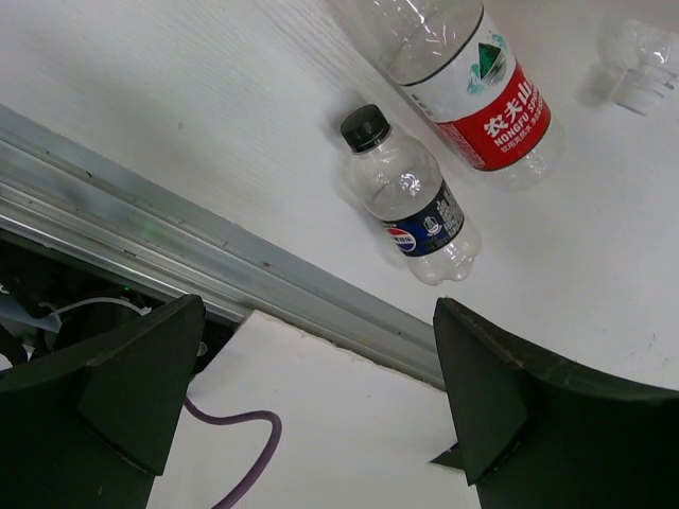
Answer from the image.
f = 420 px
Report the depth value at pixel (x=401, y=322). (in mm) 440
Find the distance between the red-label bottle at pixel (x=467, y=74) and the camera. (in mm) 234
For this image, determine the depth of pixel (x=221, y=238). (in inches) 13.4
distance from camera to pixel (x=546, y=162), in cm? 28.7
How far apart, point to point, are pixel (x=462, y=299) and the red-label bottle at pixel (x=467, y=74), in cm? 25.8
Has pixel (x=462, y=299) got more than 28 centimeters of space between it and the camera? Yes
